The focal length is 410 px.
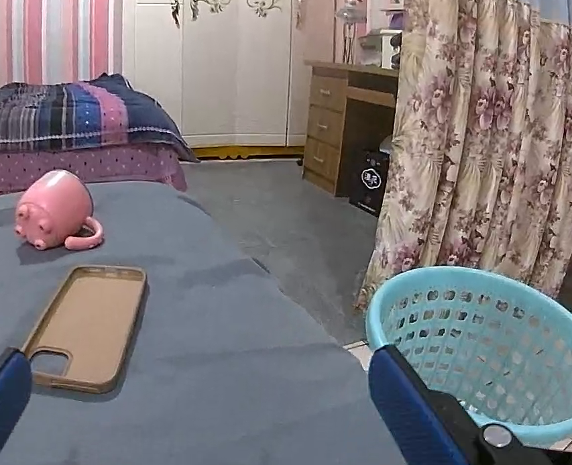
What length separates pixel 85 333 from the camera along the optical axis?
0.283m

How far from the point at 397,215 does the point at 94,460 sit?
87.0 centimetres

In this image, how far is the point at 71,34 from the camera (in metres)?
2.558

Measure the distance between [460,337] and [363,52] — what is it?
92.90 inches

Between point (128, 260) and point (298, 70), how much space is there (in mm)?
2794

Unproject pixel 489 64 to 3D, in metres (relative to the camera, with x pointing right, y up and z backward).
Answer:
(0.493, 0.376, -0.826)

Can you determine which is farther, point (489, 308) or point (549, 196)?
point (549, 196)

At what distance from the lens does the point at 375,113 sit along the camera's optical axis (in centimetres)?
219.2

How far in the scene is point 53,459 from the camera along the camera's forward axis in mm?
179

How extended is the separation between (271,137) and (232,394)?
286.1 centimetres

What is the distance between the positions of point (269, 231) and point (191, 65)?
1.434 metres

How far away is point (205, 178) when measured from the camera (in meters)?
2.387

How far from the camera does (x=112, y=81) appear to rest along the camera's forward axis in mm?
2357

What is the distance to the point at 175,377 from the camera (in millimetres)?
262

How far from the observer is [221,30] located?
2.534 metres

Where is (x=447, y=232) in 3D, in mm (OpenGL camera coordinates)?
(413, -1, -994)

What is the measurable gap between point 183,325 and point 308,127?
2.309 m

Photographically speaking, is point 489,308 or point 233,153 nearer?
point 489,308

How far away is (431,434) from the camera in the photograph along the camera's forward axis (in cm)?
7.8

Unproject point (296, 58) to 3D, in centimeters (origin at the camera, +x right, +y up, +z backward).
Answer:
(11.9, 126.2, -285.3)

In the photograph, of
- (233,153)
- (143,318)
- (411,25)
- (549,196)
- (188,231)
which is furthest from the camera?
(233,153)

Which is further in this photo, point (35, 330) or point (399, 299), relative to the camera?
point (399, 299)

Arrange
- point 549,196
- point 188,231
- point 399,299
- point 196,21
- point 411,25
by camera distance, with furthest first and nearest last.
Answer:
point 196,21, point 549,196, point 411,25, point 188,231, point 399,299
